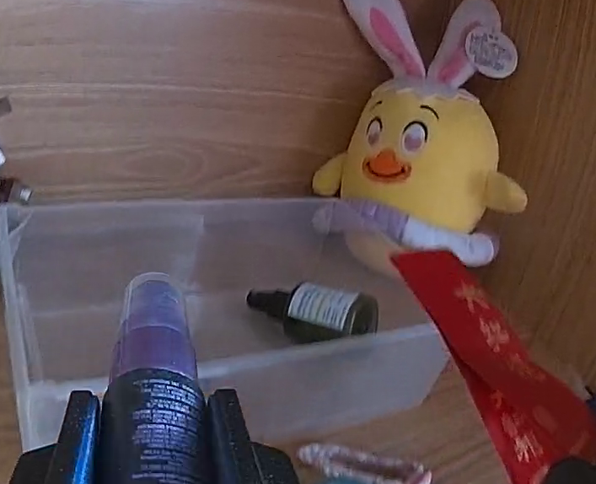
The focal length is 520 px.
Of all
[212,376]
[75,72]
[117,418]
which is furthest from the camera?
[75,72]

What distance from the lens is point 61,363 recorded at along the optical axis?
10.95 inches

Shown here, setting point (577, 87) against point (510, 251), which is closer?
point (577, 87)

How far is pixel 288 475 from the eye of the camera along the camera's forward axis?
9.1 centimetres

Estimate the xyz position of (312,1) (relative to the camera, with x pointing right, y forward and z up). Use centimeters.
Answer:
(2.4, 43.6, 21.5)

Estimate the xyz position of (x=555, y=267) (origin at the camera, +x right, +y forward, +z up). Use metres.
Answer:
(0.240, 0.436, -0.019)

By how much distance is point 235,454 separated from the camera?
9.3 centimetres

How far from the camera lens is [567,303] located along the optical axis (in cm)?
42.6

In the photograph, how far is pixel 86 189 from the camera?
40.4 centimetres

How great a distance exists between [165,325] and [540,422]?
13.5 centimetres

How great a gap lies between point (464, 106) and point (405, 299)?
0.18 meters

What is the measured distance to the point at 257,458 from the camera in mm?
94

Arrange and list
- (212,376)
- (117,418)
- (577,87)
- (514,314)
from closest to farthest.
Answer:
(117,418) → (212,376) → (577,87) → (514,314)

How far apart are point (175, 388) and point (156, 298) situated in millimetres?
43

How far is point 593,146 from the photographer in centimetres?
39.4

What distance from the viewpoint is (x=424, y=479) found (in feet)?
0.85

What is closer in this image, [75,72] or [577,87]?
[75,72]

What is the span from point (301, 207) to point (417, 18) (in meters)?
0.27

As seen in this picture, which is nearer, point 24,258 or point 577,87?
point 24,258

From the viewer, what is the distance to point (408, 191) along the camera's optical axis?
0.42 m

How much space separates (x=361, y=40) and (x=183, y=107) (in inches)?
7.54

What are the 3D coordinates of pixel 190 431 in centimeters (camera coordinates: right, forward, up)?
(-2.2, 10.2, -4.0)

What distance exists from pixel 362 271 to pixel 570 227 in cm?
20.5
